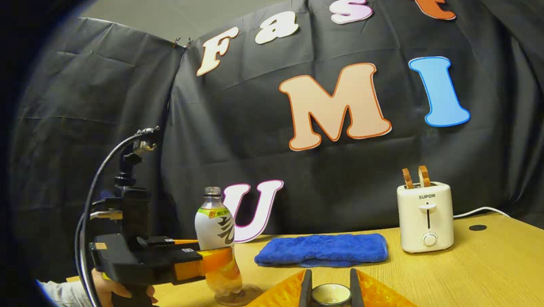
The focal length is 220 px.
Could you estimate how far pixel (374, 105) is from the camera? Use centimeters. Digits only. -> 72.6
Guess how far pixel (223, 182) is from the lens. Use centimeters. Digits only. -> 103.6
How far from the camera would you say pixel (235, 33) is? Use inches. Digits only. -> 50.8
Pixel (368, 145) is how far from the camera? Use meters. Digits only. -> 0.721
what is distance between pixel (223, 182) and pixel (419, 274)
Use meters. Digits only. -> 0.924
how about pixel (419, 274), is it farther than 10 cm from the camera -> Yes
